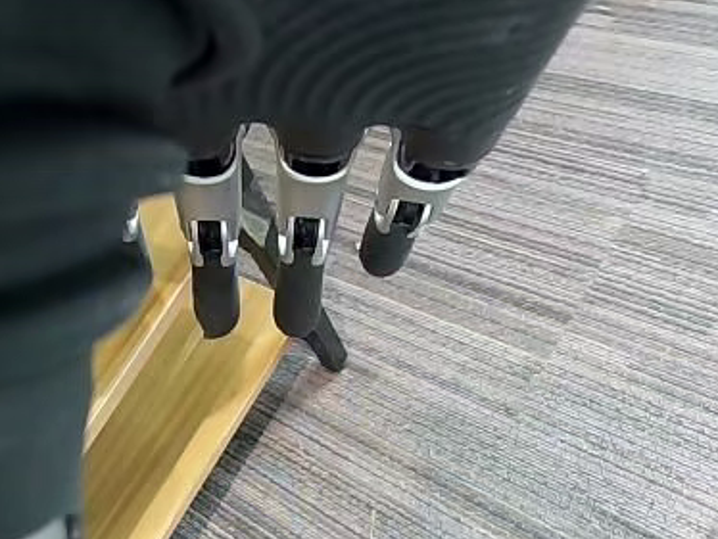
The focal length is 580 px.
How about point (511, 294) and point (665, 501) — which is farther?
point (511, 294)

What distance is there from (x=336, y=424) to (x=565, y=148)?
403mm

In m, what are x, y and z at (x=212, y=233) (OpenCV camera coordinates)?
(-0.035, -0.009, 0.138)

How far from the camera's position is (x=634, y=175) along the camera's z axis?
27.16 inches

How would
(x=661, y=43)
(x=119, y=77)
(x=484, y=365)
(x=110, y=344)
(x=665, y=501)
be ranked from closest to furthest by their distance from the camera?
1. (x=119, y=77)
2. (x=110, y=344)
3. (x=665, y=501)
4. (x=484, y=365)
5. (x=661, y=43)

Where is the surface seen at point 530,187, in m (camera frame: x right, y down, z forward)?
(0.186, -0.088, 0.709)

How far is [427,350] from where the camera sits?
24.99 inches

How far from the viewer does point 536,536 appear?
0.525 m

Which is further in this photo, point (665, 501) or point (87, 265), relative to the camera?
point (665, 501)

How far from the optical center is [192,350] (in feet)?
1.881

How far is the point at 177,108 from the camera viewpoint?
0.210ft

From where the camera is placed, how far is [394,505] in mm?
559

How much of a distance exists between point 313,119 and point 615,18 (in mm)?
832

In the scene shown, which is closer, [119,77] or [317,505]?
[119,77]

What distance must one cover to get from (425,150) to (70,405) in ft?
0.254

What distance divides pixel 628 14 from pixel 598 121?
0.526 ft

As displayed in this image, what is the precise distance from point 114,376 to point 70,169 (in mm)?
368

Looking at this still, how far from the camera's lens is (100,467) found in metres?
0.524

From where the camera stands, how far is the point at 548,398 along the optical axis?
1.925ft

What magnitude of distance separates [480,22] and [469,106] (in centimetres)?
1.6

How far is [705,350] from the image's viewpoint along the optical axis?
58.3 cm

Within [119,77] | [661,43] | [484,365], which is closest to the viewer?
[119,77]

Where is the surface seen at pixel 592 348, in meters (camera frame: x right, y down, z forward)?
(0.222, 0.079, 0.603)
